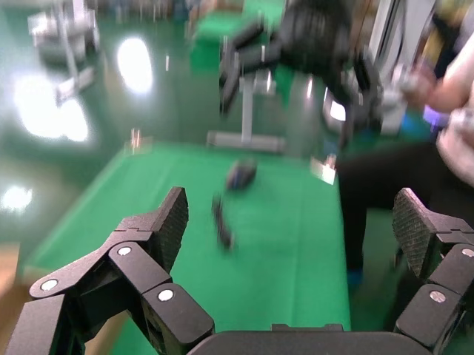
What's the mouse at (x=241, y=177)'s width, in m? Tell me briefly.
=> About 0.062 m across.
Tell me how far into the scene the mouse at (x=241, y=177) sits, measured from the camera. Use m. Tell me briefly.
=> About 0.725 m from the camera.
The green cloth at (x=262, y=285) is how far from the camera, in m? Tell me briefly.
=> 0.550 m or so.
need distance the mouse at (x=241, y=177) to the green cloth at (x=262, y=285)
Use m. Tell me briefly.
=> Just about 0.261 m.
